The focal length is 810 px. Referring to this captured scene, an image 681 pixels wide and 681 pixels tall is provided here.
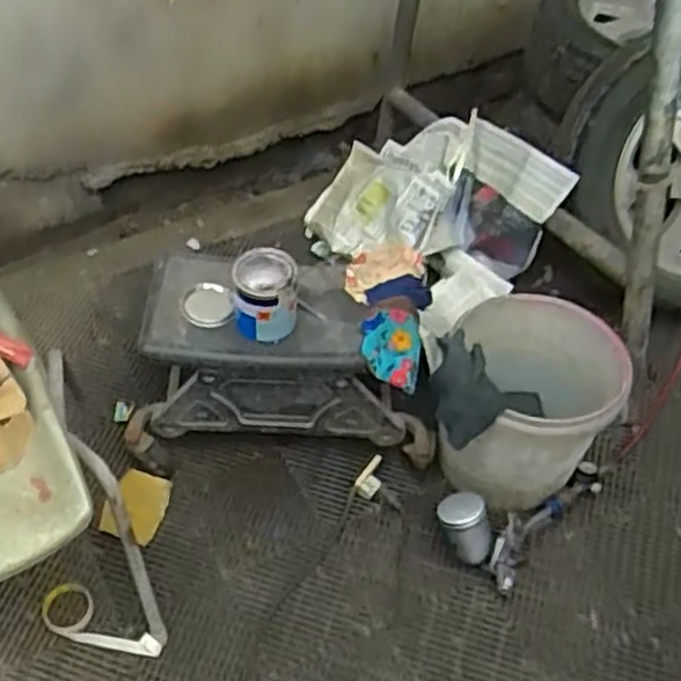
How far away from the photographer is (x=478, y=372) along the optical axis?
131.3 centimetres

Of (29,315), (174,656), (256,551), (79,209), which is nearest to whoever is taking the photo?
(174,656)

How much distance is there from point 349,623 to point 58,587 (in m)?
0.501

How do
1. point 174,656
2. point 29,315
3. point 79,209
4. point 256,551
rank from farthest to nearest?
point 79,209 → point 29,315 → point 256,551 → point 174,656

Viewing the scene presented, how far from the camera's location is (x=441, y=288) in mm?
1786

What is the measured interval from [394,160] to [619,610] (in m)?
1.022

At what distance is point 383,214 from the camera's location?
174.1 cm

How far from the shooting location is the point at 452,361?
4.498ft

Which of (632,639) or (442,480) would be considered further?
(442,480)

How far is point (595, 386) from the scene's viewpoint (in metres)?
1.395

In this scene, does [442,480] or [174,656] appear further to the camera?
[442,480]

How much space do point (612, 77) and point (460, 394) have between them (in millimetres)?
678

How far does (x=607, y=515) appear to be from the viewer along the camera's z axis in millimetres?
1484

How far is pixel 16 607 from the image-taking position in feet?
4.322

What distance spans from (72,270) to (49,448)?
31.79 inches

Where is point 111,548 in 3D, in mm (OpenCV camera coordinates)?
(-406, 369, 1396)

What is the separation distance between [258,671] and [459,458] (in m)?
0.488

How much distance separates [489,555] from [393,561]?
167mm

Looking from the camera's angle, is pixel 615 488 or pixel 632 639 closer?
pixel 632 639

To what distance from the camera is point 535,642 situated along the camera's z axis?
1342mm

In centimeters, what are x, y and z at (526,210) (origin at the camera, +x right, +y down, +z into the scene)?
(37.3, -26.0, 171.1)

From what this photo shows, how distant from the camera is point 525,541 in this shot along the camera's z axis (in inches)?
56.25

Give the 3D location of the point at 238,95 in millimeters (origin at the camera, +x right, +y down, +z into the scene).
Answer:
(-257, -603, 2063)
